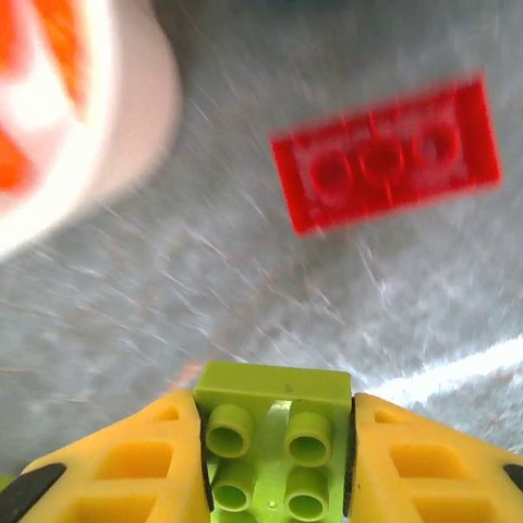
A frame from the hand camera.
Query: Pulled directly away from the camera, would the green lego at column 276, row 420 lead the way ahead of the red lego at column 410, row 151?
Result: no
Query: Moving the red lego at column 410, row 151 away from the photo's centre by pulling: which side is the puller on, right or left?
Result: right
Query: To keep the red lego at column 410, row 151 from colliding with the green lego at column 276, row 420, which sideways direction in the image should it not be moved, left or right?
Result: left
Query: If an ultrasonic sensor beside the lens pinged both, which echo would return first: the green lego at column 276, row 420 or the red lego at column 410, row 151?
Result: the green lego
